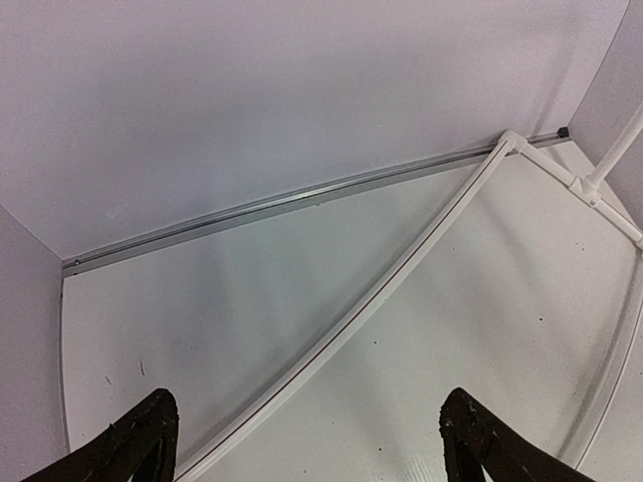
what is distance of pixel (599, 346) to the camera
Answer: 391 millimeters
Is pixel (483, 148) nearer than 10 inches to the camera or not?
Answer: no
